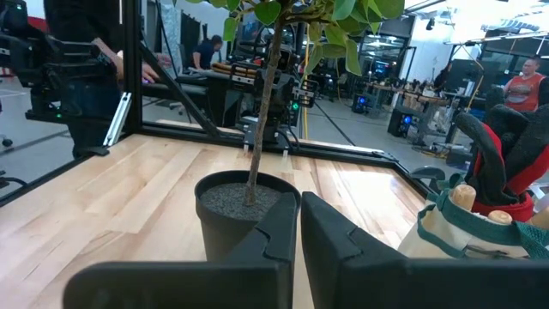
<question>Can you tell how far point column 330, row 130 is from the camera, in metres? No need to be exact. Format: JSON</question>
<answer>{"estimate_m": 4.86}</answer>
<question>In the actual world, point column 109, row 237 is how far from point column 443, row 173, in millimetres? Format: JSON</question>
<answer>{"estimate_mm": 714}</answer>
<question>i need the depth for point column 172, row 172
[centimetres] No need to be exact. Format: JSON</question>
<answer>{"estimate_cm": 55}</answer>
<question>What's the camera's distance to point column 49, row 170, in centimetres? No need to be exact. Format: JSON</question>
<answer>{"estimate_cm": 51}</answer>
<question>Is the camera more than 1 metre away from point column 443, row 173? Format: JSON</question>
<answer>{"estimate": false}</answer>
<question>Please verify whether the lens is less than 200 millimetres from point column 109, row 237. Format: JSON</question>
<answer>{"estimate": false}</answer>
